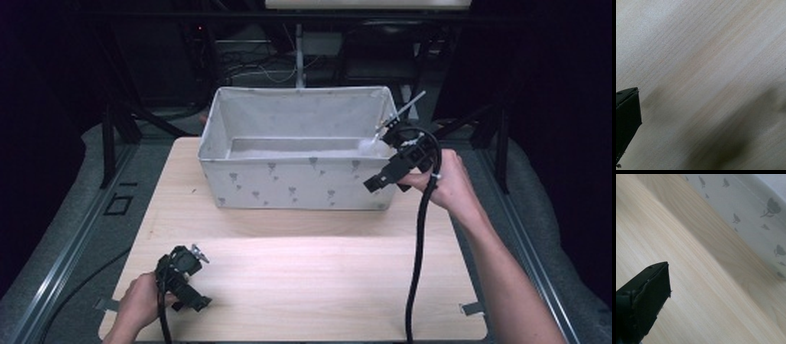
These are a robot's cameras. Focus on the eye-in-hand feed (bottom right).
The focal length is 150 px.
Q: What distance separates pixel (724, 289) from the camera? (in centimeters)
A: ~33.3 centimeters.
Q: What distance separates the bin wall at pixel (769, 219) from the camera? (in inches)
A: ~7.1 inches.
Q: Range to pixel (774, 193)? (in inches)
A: ~5.8 inches.
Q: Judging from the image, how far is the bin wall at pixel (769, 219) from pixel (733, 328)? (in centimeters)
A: ~23.8 centimeters.
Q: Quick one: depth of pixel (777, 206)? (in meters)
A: ~0.154 meters.
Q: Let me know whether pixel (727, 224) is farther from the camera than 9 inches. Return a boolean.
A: True
